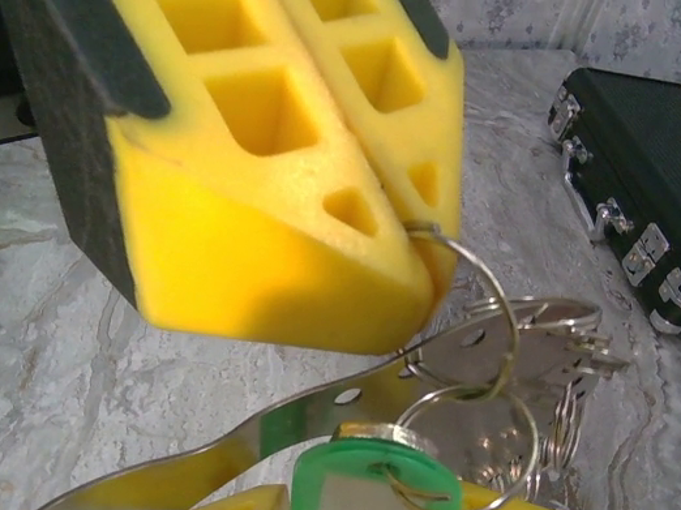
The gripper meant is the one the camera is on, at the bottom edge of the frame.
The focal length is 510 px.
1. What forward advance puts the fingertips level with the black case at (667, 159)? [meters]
I'd say 0.333 meters.
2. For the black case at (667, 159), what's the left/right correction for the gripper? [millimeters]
242 millimeters right, roughly.
